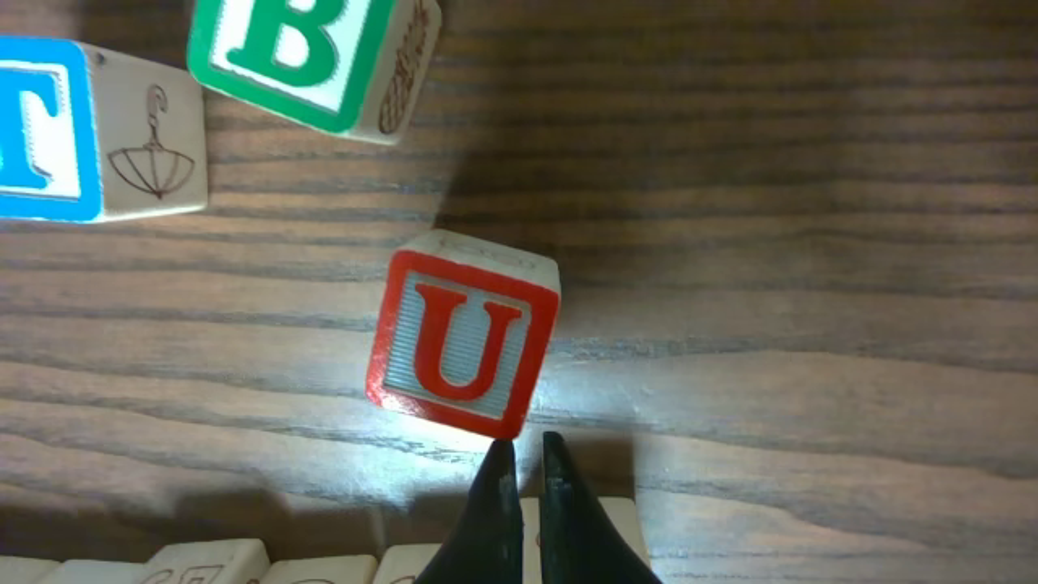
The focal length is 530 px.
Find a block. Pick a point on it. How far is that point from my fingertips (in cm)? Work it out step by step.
Where the fingertips would meet: at (512, 482), depth ≈ 9.5 cm
Block: at (471, 302), depth ≈ 9.1 cm
Ahead = object depth - fingertip depth = 9.1 - 9.5 = -0.4 cm
Right of the fingertips ≈ -0.7 cm
Down from the fingertips ≈ -3.3 cm
Total distance = √(ahead² + right² + down²) = √((-0.4)² + (-0.7)² + (-3.3)²) = 3.4 cm
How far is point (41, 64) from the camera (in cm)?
8.8
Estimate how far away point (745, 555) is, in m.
0.132
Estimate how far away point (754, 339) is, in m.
0.120
